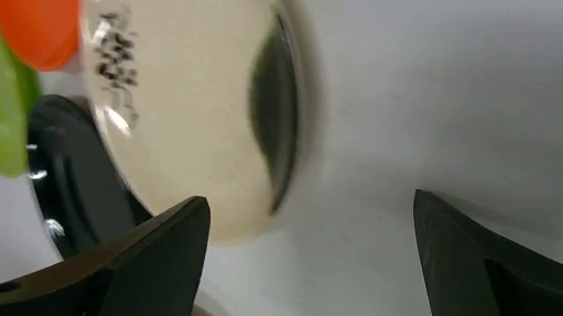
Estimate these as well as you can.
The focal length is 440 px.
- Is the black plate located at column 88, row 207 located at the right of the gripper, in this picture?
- no
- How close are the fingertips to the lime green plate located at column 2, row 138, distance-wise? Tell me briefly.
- approx 36.0 centimetres
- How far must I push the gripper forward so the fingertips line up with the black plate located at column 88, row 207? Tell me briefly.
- Around 8.6 centimetres forward.
